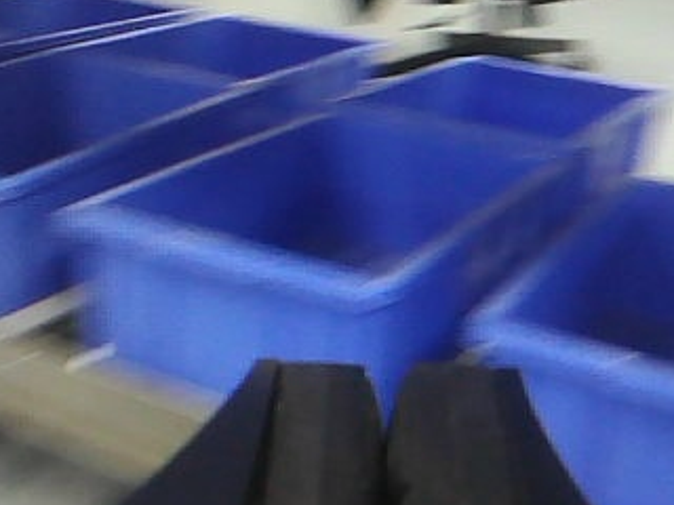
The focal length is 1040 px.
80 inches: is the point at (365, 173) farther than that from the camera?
No.

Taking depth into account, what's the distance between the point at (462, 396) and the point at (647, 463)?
Somewhere around 742 millimeters.

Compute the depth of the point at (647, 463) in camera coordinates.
I'd say 812 millimeters.

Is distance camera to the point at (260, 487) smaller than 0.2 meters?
Yes.

